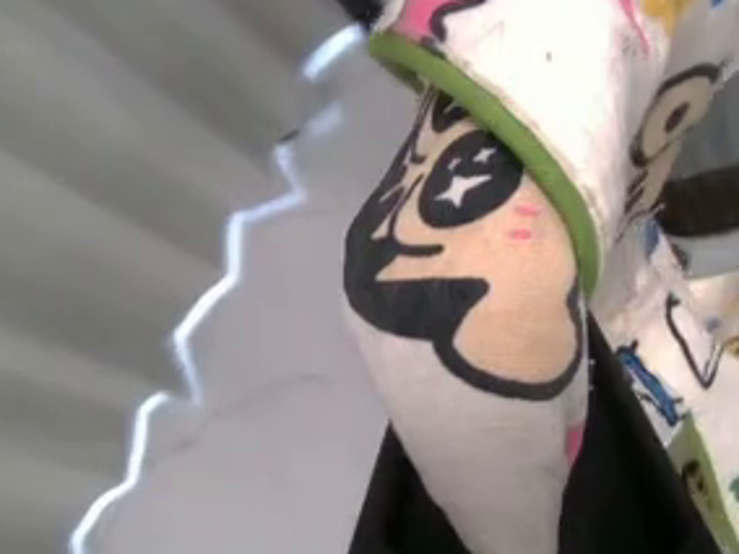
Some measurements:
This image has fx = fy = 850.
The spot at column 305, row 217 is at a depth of 1.54m.
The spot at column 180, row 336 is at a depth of 1.55m.
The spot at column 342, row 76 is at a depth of 1.62m.
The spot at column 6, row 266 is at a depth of 1.27m.
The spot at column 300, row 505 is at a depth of 1.32m.
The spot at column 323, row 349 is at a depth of 1.41m.
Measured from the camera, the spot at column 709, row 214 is 1.08m away.
